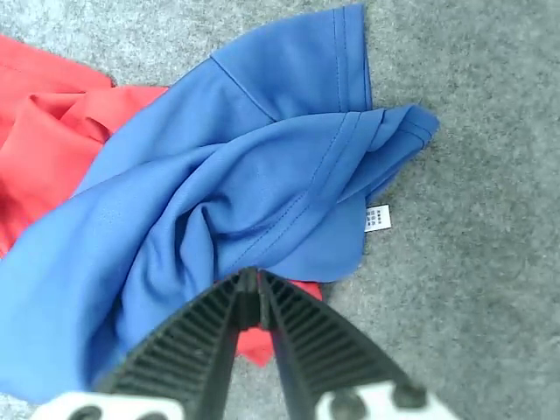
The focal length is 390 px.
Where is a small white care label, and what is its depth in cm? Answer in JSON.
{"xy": [378, 217], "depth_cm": 23.5}
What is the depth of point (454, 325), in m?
0.262
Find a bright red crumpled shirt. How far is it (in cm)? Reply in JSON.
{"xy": [45, 139], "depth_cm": 22.2}
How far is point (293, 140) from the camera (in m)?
0.202
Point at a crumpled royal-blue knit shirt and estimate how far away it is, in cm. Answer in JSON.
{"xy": [218, 174], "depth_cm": 19.7}
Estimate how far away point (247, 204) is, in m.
0.209
